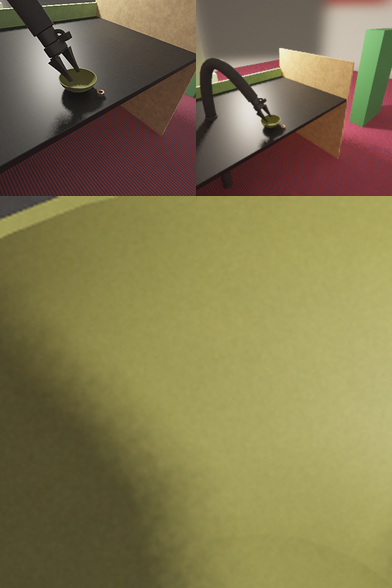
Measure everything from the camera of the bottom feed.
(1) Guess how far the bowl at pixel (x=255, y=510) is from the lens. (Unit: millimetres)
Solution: About 185 mm.
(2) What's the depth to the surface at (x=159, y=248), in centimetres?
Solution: About 17.5 cm.
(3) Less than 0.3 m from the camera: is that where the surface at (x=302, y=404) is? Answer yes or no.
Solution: Yes.
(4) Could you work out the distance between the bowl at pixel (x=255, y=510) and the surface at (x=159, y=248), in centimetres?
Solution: About 4.6 cm.
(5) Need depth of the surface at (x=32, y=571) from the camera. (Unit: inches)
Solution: About 7.0 in.
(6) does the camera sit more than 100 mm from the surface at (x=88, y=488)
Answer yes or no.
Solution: Yes.
